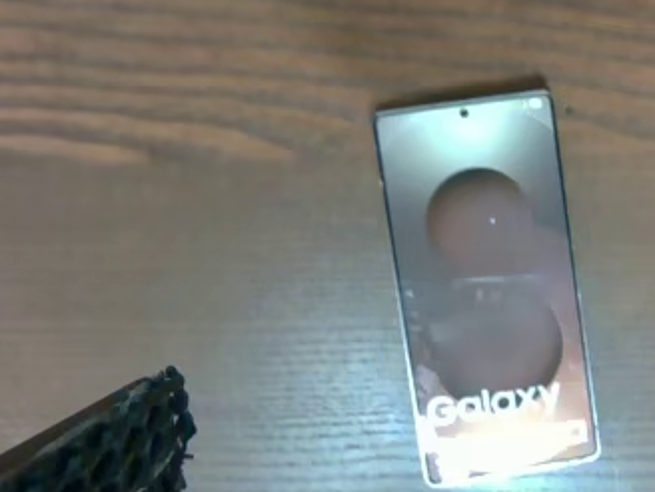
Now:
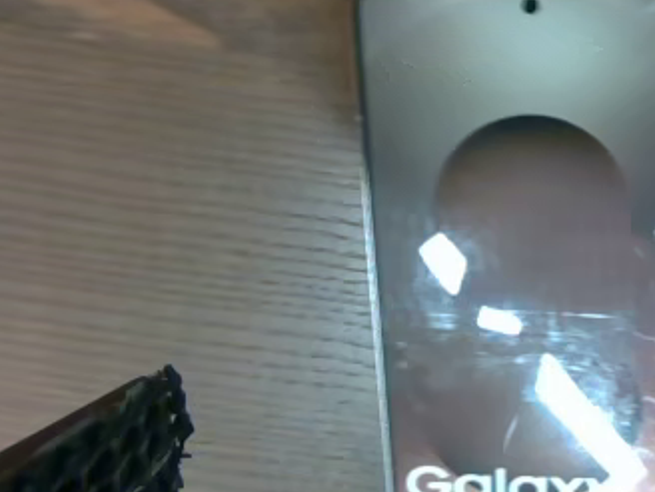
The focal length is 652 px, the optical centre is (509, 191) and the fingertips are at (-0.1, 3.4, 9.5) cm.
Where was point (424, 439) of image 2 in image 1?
[435, 377]
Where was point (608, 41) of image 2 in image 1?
[506, 125]
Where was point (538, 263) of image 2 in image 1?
[487, 252]
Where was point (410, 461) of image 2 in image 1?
[428, 395]
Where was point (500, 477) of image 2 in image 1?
[485, 395]
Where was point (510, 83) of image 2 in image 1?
[459, 152]
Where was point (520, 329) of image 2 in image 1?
[483, 296]
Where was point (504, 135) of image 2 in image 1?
[459, 180]
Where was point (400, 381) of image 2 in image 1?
[416, 339]
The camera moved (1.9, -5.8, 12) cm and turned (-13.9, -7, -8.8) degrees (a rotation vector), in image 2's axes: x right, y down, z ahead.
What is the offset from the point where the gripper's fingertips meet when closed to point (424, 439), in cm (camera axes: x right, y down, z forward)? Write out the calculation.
In image 1: (435, 377)
Lens distortion: small
Without the rotation = (435, 377) rotated by (13.9, 7, 8.8) degrees = (502, 207)
Parallax in y = 207 - 439 = -232 px
Pixels from centre = 207 - 191 = 16 px
Depth = (focal length × move down - pixels from centre × move ahead) / parallax = (652 × (-5.8) - 16 × 12) / (-232) = (-3781.6 - 192) / (-232) = -3973.6 / (-232) = 17.1 cm
Right of the camera = (x - centre x) × depth / focal length = (424 - 509) × 17.1 / 652 = -2.2 cm
Down from the camera = (y - centre y) × depth / focal length = (439 - 191) × 17.1 / 652 = 6.5 cm
Offset = (right, down, depth) - fingertips = (-2.2, 6.5, 17.1) - (-0.1, 3.4, 9.5) = (-2.1, 3.1, 7.6) cm
Between the fingers? no
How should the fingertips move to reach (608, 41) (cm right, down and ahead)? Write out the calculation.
In image 1: (506, 125)
Lens distortion: small
Without the rotation = (506, 125) rotated by (13.9, 7, 8.8) degrees = (612, -36)
Parallax in y = -36 - 41 = -77 px
Pixels from centre = -36 - 191 = -227 px
Depth = (focal length × move down - pixels from centre × move ahead) / parallax = (652 × (-5.8) - (-227) × 12) / (-77) = (-3781.6 - (-2724)) / (-77) = -1057.6 / (-77) = 13.7 cm
Right of the camera = (x - centre x) × depth / focal length = (608 - 509) × 13.7 / 652 = 2.1 cm
Down from the camera = (y - centre y) × depth / focal length = (41 - 191) × 13.7 / 652 = -3.2 cm
Offset = (right, down, depth) - fingertips = (2.1, -3.2, 13.7) - (-0.1, 3.4, 9.5) = (2.2, -6.6, 4.2) cm
Between the fingers? no
